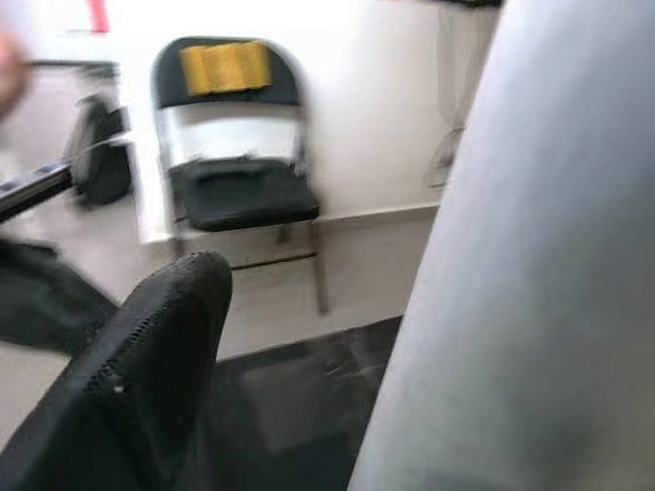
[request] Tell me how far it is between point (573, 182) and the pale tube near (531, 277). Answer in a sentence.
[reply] distance from point (573, 182) to the pale tube near (531, 277) is roughly 0.9 centimetres
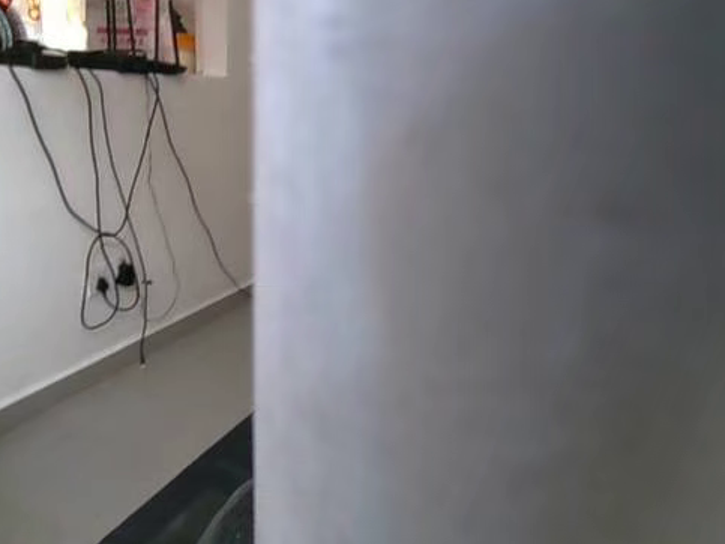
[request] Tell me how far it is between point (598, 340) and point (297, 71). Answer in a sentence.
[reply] distance from point (598, 340) to point (297, 71) is roughly 2.8 centimetres
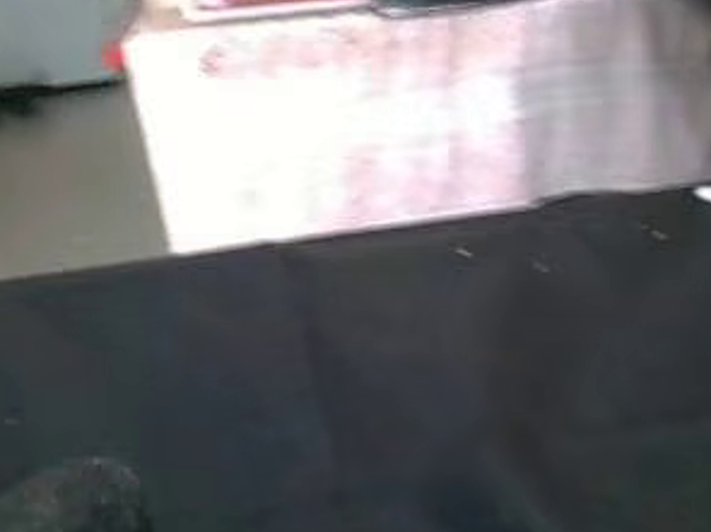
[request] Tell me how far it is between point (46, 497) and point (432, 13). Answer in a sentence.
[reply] distance from point (46, 497) to point (432, 13) is roughly 83.7 centimetres
